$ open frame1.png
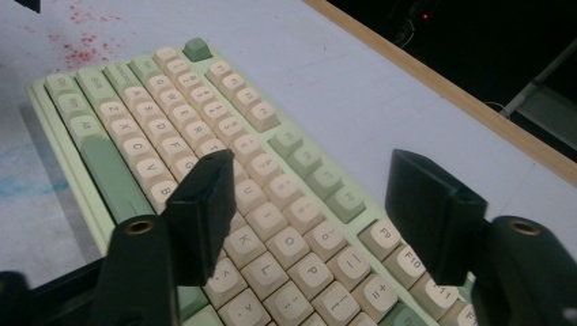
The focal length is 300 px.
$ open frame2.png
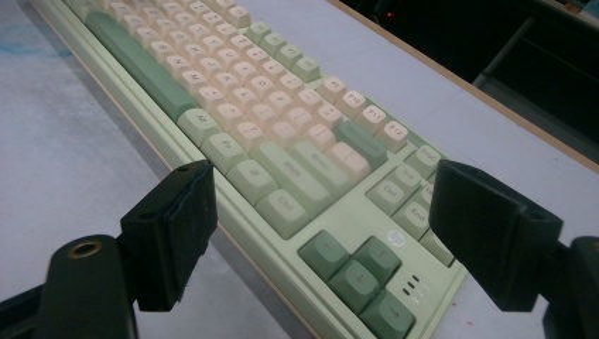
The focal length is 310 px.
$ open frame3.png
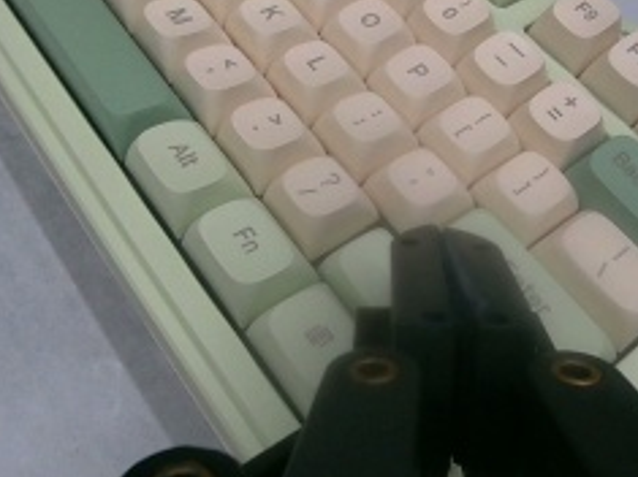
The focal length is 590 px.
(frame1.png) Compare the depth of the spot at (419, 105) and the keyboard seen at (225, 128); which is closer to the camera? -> the keyboard seen at (225, 128)
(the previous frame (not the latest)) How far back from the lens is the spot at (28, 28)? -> approximately 22.6 centimetres
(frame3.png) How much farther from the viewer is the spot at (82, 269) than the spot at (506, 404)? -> approximately 6.7 centimetres
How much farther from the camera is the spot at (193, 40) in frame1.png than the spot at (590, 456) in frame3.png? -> 19.5 centimetres
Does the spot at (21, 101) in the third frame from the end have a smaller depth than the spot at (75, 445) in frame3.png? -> no
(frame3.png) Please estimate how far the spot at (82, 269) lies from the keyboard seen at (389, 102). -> approximately 7.9 centimetres
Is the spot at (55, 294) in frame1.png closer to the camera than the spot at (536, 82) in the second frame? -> yes
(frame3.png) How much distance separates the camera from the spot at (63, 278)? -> approximately 13.9 centimetres
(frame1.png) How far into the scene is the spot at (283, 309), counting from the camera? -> approximately 13.4 centimetres
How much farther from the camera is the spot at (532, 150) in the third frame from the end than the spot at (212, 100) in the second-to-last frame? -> 16.1 centimetres
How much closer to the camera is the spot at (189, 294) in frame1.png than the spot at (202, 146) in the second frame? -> 3.6 centimetres
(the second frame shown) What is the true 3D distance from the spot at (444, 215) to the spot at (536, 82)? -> approximately 166.2 centimetres
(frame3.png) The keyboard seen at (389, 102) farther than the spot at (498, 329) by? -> approximately 6.4 centimetres
